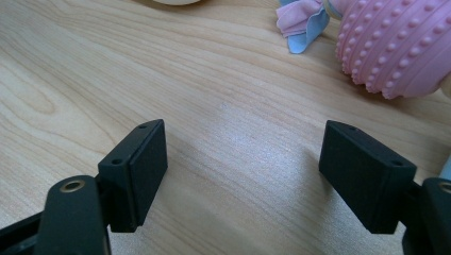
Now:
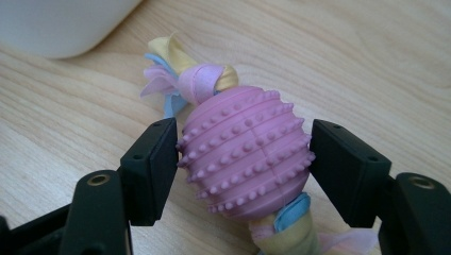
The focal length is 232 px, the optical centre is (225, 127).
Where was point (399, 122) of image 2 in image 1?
out of view
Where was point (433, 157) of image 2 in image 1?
out of view
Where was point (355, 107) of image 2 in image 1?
out of view
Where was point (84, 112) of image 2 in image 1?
[202, 47]
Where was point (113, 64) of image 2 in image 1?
[222, 13]
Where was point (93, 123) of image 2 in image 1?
[212, 55]
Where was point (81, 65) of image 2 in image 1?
[193, 15]
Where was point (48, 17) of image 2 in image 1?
out of view
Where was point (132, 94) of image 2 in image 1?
[245, 32]
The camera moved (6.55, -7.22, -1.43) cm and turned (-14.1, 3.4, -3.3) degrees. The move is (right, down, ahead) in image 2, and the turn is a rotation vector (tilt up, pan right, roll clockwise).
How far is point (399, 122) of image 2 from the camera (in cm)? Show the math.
Same point in image 1: out of view, so can't triangulate
Depth by eye ≈ 15.3 cm
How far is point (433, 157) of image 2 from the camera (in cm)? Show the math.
Same point in image 1: out of view, so can't triangulate
Depth by eye ≈ 14.8 cm
